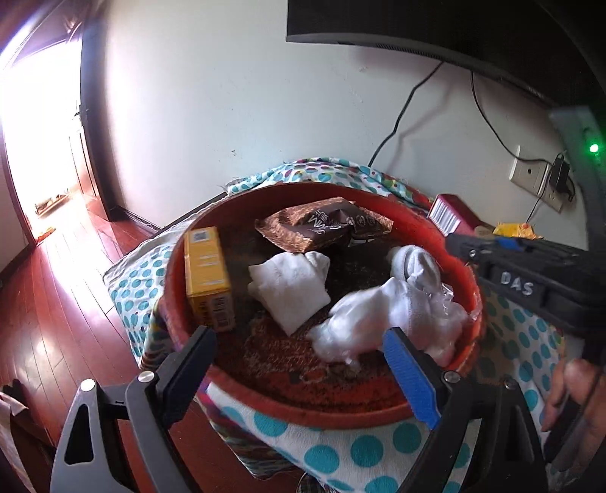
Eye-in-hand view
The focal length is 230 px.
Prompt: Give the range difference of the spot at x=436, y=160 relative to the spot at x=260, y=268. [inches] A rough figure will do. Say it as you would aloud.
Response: eight inches

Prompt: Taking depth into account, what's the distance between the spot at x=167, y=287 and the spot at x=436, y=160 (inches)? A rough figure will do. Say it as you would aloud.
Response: twenty inches

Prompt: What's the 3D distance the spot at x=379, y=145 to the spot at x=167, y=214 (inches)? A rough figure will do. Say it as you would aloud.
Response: forty-two inches

